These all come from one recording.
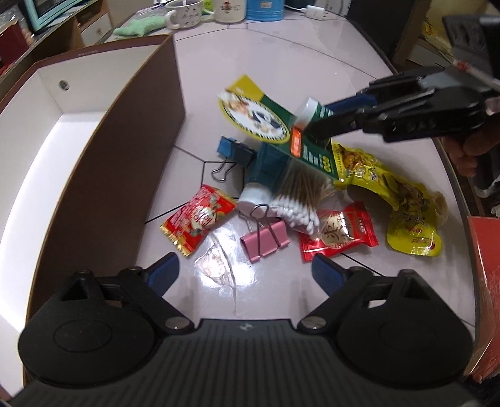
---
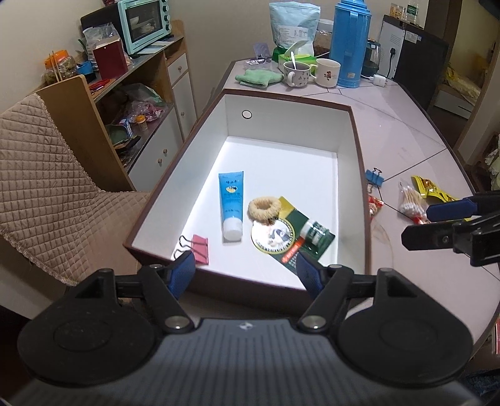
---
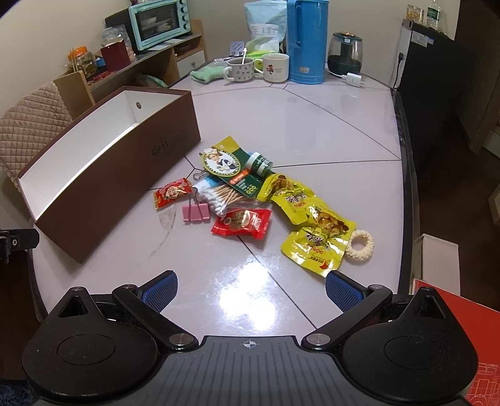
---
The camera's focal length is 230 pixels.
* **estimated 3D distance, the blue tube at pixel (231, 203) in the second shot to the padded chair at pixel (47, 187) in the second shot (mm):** 689
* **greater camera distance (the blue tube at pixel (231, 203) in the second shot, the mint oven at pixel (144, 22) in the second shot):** mint oven
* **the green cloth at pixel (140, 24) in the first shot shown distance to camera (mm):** 409
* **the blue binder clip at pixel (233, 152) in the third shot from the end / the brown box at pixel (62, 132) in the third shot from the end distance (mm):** 284
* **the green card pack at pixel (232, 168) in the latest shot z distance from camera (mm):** 373
